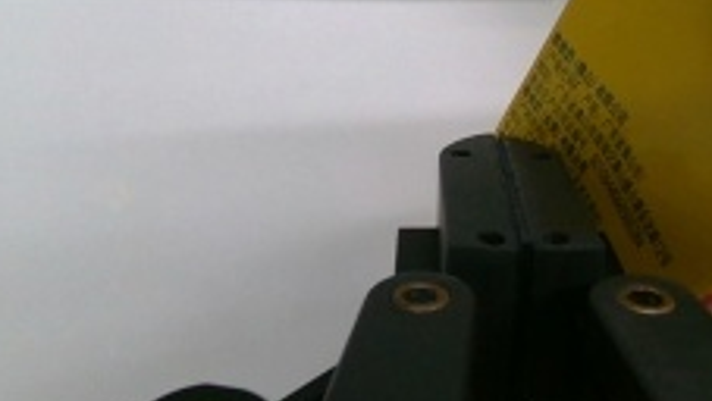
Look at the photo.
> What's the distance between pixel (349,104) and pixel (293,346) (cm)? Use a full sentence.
distance from pixel (349,104) to pixel (293,346) is roughly 6.7 cm
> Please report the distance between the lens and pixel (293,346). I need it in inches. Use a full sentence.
Pixel (293,346) sits 5.4 in from the camera.
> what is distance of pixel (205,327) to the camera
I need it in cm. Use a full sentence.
Pixel (205,327) is at a depth of 13.7 cm.
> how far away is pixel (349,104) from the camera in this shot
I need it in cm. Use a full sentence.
Pixel (349,104) sits 17.7 cm from the camera.
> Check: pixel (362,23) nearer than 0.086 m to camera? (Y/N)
N
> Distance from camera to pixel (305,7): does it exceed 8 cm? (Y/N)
Y
